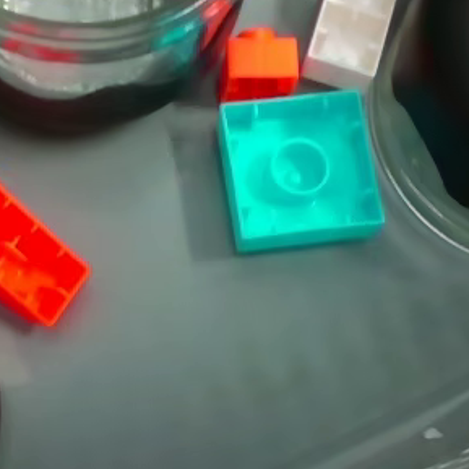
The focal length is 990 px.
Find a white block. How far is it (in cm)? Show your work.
Position in the image: (354, 13)
Opposite edges: (321, 6), (389, 27)
Span in pixels = sqrt((389 - 321)**2 + (27 - 6)**2) = 71 px
True span ~ 1.6 cm
Depth = focal length * true span / span in pixels = 990 * 1.6 / 71 = 22.3 cm
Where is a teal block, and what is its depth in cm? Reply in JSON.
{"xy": [299, 169], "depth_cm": 21.7}
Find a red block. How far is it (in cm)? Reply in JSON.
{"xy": [2, 249], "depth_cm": 20.5}
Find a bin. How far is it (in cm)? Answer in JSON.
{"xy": [190, 387], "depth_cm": 21.3}
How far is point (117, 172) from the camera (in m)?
0.22
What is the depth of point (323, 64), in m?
0.22
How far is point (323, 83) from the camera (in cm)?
22.6
